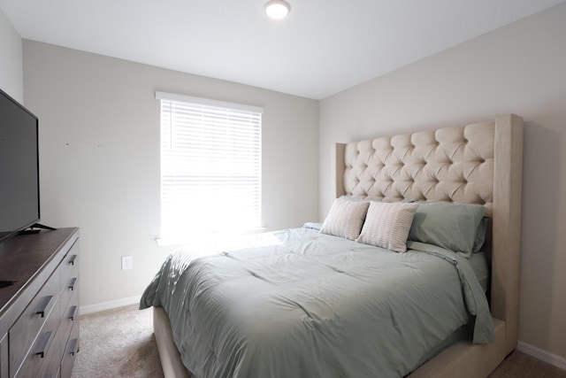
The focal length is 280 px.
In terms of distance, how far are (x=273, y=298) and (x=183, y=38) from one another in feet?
7.06

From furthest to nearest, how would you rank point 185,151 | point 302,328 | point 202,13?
point 185,151 → point 202,13 → point 302,328

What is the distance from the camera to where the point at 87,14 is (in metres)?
1.95

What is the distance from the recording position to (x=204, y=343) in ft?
4.00

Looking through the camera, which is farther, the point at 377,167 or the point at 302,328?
the point at 377,167

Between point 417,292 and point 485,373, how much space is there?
0.87m

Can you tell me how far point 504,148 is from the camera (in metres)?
1.90

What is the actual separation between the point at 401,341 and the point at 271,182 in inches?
99.0

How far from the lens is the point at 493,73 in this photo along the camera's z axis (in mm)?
2164

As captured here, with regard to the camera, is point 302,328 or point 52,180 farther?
point 52,180

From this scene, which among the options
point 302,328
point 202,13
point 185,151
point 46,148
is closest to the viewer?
point 302,328

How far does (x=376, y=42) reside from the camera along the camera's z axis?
2.32 metres

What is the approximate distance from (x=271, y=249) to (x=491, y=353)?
1.55 m

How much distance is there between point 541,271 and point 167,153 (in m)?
3.32

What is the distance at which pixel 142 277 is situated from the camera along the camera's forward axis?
9.22ft

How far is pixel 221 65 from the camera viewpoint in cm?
278

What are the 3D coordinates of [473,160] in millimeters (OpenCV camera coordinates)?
(1483, -220, 2150)

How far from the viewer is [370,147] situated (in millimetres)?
3006

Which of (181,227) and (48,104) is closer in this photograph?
(48,104)

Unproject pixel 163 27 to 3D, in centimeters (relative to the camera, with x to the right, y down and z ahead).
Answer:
(-91, -123, 209)

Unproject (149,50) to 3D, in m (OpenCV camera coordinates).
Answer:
(-1.20, -1.24, 2.48)

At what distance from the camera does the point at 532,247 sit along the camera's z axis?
1.98 metres

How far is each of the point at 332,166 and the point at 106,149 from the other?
7.83 feet
